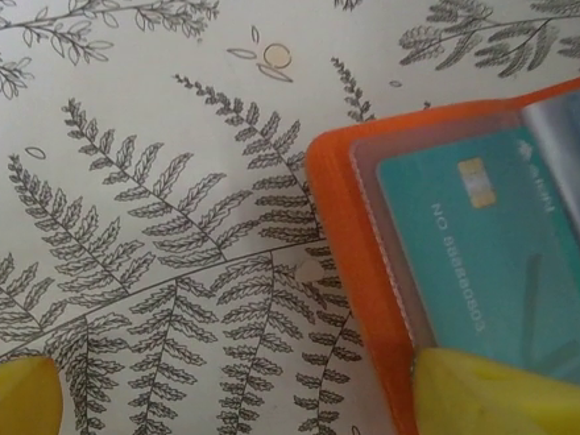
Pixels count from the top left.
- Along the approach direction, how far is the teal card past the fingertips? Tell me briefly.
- 2 cm.
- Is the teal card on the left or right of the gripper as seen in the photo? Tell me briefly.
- The answer is right.
